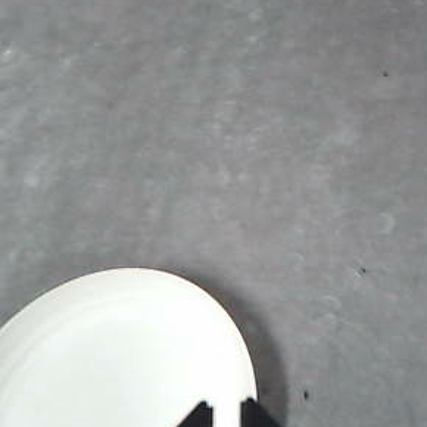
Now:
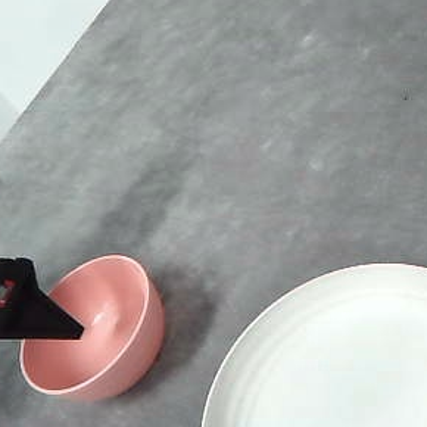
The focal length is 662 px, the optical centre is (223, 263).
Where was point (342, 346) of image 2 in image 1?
[77, 362]
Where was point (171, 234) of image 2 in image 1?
out of view
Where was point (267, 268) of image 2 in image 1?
out of view
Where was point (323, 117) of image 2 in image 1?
[33, 131]
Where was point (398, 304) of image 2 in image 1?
[125, 308]
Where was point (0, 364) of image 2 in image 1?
out of view
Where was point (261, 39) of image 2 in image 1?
out of view
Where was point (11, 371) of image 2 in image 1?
out of view
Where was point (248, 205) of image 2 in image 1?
out of view
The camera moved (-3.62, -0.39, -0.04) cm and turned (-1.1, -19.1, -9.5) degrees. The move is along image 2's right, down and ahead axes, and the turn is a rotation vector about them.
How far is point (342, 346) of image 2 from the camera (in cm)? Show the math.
Same point in image 1: (77, 362)
Lens distortion: small
With the camera's turn undone = (77, 362) rotated by (1.1, 19.1, 9.5) degrees = (286, 340)
Disparity in x = 286 - 342 = -56 px
Pixels from centre = 286 - 223 = 63 px
Depth = (focal length * move right - pixels from centre * move ahead) / disparity = (662 * (-3.62) - 63 * (-0.04)) / (-56) = (-2396.44 - (-2.52)) / (-56) = -2393.92 / (-56) = 42.7 cm
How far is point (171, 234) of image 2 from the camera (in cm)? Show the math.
Same point in image 1: out of view, so can't triangulate
Depth ≈ 60.4 cm
